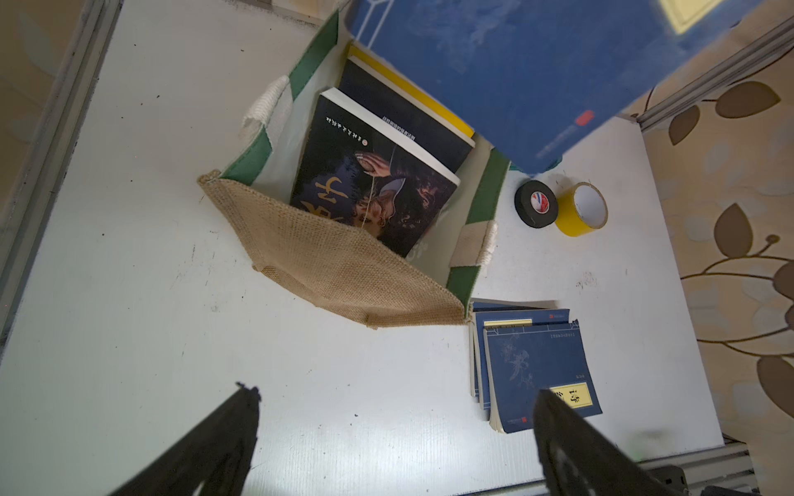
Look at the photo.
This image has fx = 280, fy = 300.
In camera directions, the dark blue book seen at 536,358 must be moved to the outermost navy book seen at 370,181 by 9 inches left, 9 inches up and 6 inches back.
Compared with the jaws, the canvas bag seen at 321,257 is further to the left in the image.
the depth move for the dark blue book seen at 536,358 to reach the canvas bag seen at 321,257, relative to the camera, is closer
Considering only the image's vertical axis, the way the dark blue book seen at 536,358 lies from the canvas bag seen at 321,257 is down.
